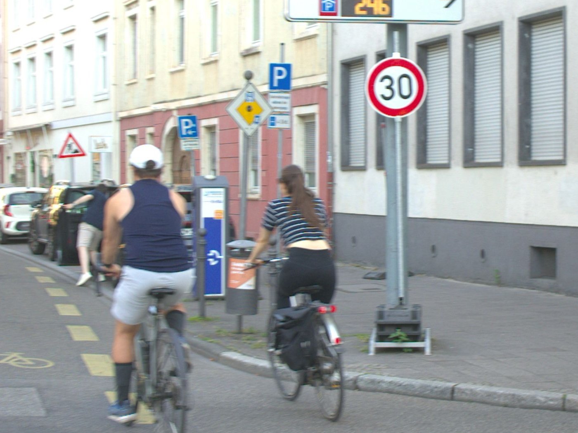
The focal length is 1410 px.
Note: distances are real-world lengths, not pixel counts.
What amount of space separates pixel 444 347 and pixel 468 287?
7178 mm

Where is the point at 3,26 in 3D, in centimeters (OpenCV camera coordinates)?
(-1234, -818, 6099)

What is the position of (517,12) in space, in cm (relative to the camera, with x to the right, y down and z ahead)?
(324, -286, 1999)

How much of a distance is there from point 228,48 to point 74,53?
652 inches

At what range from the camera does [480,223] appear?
21267 mm

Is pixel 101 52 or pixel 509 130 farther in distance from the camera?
pixel 101 52

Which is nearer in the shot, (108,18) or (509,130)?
(509,130)

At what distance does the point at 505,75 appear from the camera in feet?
68.3

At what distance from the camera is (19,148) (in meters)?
58.0

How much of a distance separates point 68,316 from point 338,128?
36.7ft

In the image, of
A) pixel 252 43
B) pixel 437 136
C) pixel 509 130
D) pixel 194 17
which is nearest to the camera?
pixel 509 130

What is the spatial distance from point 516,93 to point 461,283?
9.73ft

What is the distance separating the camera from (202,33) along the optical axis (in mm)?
36199

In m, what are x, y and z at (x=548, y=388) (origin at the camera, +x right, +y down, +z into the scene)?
(2.07, 1.37, 11.33)

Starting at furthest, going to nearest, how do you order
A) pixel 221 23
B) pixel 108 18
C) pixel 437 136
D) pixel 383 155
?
pixel 108 18 → pixel 221 23 → pixel 383 155 → pixel 437 136

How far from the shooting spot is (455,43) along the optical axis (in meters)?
22.4

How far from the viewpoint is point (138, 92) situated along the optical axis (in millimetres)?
43402

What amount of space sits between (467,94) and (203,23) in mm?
15623

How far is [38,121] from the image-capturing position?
181ft

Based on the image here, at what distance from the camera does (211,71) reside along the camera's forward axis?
3554cm

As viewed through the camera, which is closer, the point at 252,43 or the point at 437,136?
the point at 437,136

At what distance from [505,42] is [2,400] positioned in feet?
42.4

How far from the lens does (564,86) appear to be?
62.6 feet
